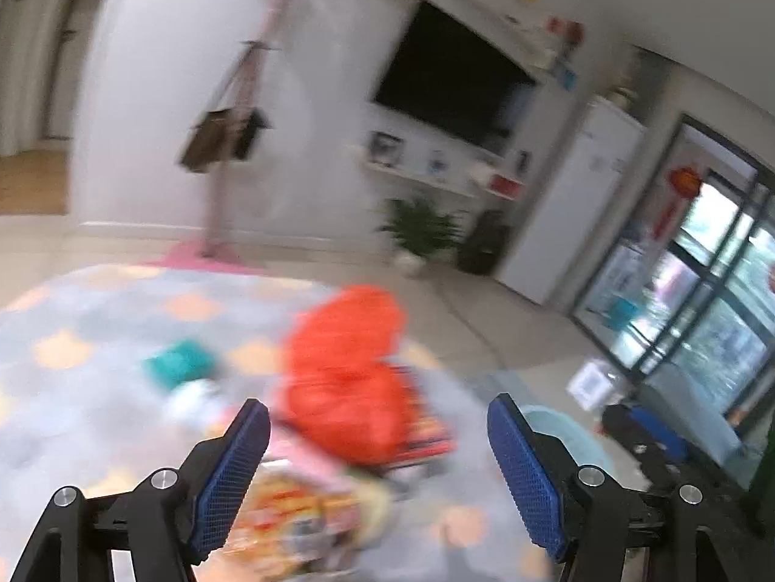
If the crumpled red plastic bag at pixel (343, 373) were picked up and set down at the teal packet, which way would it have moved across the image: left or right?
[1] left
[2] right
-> [1]
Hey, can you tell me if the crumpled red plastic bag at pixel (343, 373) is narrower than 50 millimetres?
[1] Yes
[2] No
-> [2]
